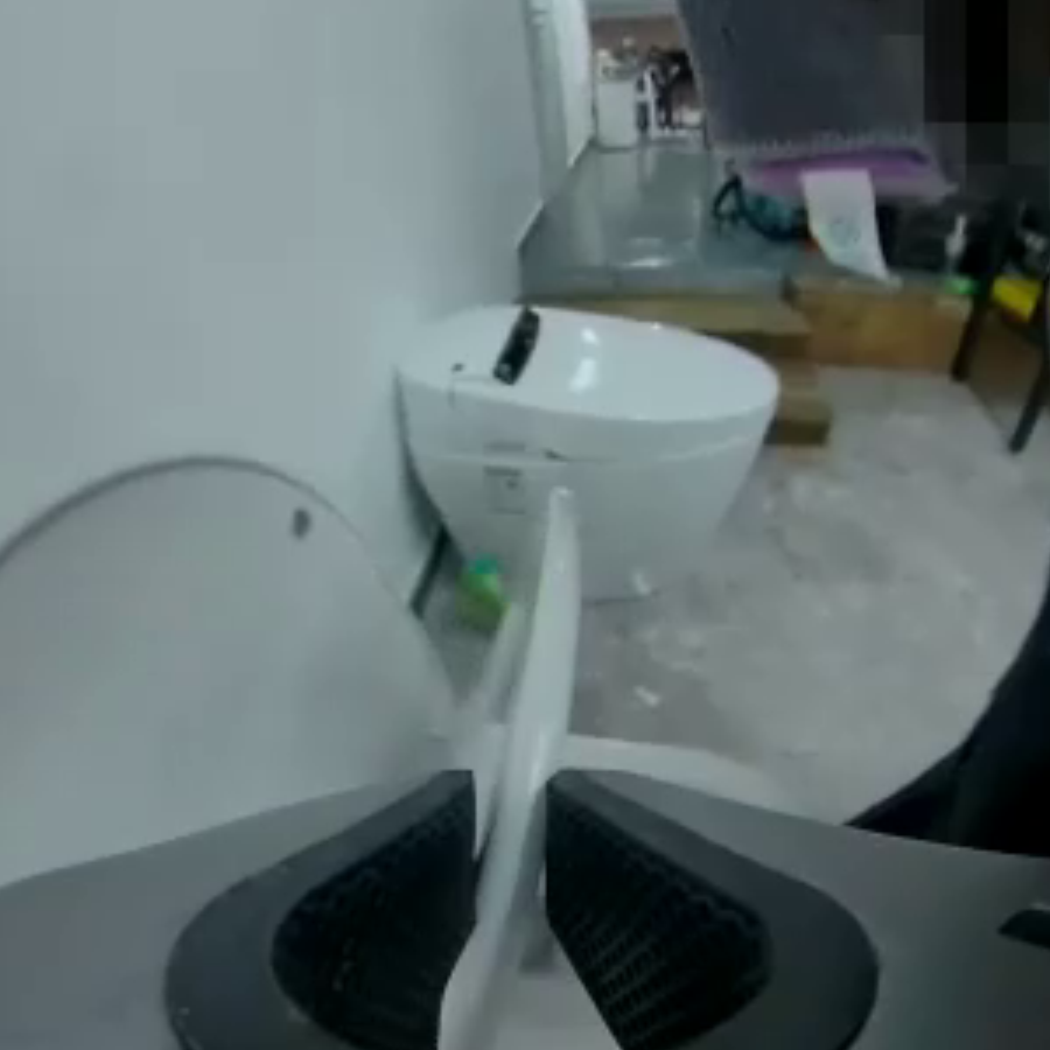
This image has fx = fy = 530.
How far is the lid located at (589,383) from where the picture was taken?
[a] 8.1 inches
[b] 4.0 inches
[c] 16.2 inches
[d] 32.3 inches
d
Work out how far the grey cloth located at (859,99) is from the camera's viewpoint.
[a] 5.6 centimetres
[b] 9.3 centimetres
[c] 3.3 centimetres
b
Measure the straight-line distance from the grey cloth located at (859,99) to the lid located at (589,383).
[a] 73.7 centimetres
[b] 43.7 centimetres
a
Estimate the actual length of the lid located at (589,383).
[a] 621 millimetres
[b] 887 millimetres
a
